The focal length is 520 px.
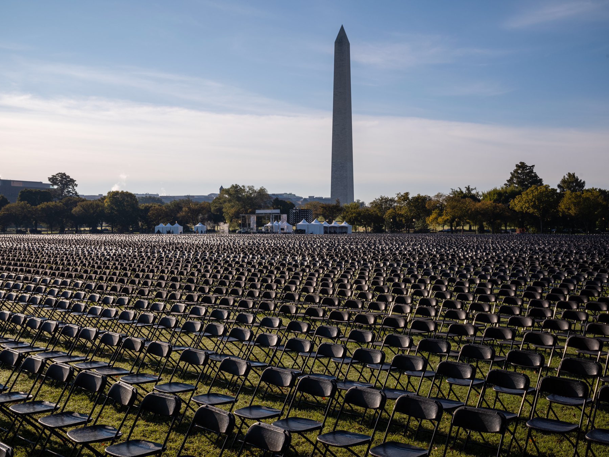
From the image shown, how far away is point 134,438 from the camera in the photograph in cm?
487

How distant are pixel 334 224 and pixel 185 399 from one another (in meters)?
62.7

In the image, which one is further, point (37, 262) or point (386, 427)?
point (37, 262)

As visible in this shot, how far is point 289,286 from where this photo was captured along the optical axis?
1225cm

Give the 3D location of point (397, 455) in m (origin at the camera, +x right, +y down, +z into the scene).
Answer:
(0.73, 1.78, 4.10)

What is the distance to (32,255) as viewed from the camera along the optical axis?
961 inches

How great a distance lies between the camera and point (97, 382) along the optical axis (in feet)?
15.8

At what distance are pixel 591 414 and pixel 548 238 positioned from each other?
154ft

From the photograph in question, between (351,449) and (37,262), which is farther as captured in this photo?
(37,262)

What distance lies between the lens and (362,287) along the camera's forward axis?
12262 millimetres

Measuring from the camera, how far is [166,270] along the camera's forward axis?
17.8m

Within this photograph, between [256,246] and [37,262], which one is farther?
[256,246]

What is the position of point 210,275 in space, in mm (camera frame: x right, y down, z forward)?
(-2676, 1330, 14820)

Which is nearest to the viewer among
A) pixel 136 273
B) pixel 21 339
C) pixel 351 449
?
pixel 351 449

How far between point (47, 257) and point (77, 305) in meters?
15.0

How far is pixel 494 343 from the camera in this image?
28.7 feet

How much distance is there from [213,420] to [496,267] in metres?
16.9

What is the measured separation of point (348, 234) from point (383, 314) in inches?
2175

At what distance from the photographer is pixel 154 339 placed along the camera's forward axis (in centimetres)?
861

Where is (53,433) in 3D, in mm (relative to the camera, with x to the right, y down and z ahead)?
(-2127, 1740, 4419)

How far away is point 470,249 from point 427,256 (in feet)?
18.3

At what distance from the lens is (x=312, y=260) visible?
20.8 metres

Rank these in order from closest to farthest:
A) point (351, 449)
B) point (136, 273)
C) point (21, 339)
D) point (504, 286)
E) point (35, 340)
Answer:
point (351, 449), point (35, 340), point (21, 339), point (504, 286), point (136, 273)
